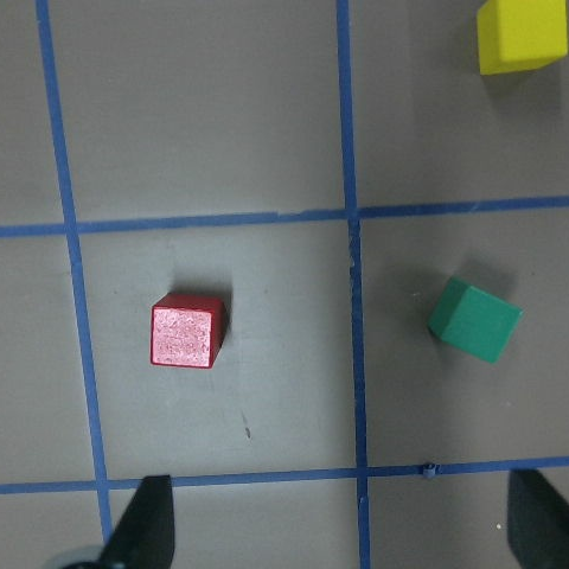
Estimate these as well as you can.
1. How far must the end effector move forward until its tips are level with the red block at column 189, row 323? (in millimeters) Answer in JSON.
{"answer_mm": 281}
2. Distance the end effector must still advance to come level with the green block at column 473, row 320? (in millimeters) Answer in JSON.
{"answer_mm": 280}
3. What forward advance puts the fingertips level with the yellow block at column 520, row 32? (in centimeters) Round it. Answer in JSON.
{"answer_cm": 27}
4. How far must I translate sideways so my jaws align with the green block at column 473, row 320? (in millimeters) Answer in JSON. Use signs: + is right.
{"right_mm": 128}
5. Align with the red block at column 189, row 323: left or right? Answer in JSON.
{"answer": "left"}
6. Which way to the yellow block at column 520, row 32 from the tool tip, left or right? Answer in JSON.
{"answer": "right"}
